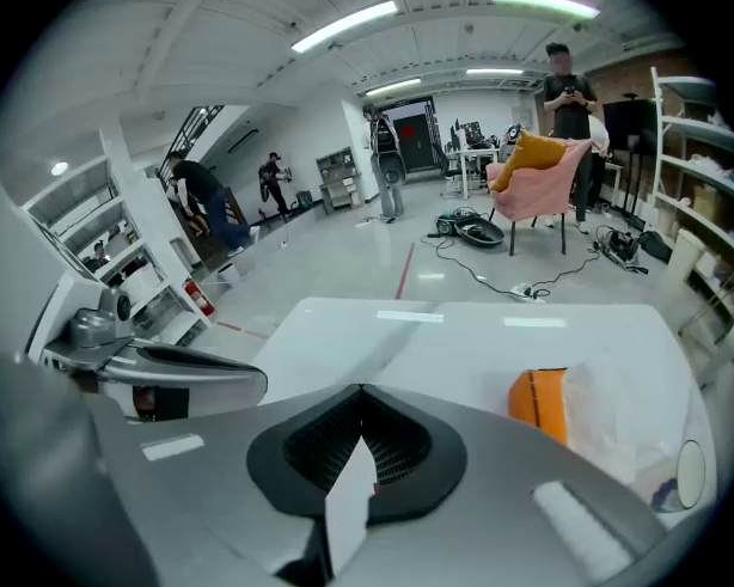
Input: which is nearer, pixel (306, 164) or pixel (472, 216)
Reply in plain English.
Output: From the camera's viewpoint, the closer of pixel (306, 164) and pixel (472, 216) is pixel (472, 216).
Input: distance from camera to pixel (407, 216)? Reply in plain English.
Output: The estimated depth of pixel (407, 216) from the camera is 2.34 m.
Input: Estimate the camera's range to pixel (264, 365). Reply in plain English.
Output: The camera sees pixel (264, 365) at a depth of 0.36 m.
